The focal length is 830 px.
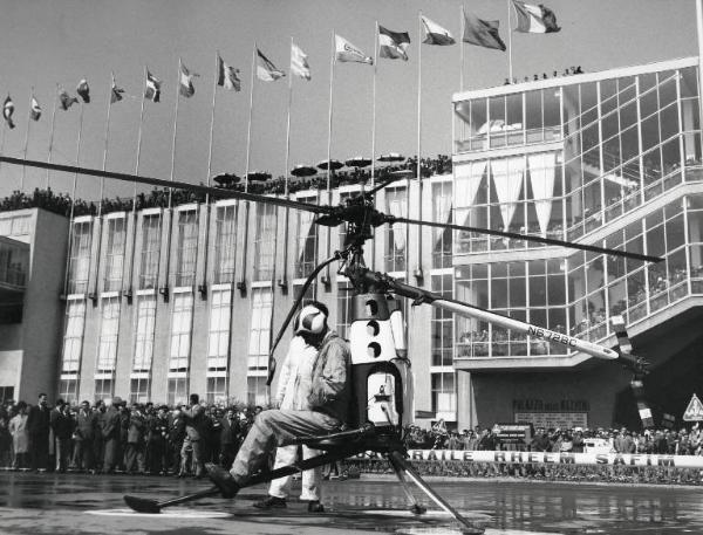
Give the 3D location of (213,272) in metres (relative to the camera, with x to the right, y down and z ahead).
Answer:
(-8.39, 0.29, 50.88)

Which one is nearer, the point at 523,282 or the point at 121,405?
the point at 121,405

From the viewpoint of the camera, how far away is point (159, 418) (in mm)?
24203

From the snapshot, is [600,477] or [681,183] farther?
[681,183]

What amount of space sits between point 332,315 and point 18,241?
20.6 m

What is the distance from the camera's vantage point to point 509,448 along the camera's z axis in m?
31.1

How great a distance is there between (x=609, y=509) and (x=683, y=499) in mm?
4074

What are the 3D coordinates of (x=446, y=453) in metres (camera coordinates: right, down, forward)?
(3.02, 5.89, 26.38)

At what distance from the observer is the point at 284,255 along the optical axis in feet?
161

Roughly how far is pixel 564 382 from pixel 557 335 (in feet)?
89.1

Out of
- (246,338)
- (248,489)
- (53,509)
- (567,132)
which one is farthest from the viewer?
(246,338)

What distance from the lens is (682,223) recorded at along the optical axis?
113ft

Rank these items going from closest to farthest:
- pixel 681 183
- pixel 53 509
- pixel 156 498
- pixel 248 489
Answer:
pixel 53 509
pixel 156 498
pixel 248 489
pixel 681 183

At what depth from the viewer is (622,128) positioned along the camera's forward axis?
37781mm

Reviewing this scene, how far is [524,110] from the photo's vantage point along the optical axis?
39.1m

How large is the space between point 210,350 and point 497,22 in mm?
24804

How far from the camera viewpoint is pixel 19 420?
2439 centimetres

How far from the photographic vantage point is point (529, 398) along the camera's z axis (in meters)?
38.4

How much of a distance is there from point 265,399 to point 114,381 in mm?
10829

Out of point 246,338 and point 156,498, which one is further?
point 246,338

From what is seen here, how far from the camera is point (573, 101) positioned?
129 feet

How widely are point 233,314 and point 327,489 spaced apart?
118 feet

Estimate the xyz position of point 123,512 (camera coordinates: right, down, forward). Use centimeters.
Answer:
(-232, 249, 848)
